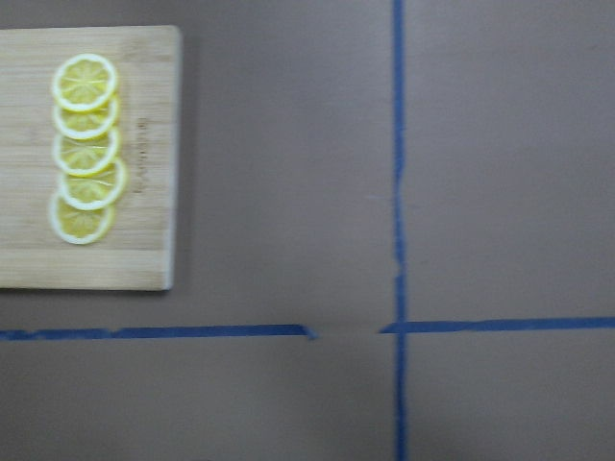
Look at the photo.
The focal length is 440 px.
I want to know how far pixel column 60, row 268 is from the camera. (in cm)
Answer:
About 40.2 centimetres.
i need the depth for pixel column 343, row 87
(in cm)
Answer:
About 40.5 centimetres.
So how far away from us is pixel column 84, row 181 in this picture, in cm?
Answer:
About 39.7 centimetres.
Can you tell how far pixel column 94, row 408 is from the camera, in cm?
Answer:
About 41.0 centimetres.
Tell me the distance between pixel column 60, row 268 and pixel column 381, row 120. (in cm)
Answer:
About 32.0 centimetres.
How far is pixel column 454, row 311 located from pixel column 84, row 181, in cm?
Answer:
About 34.9 centimetres.
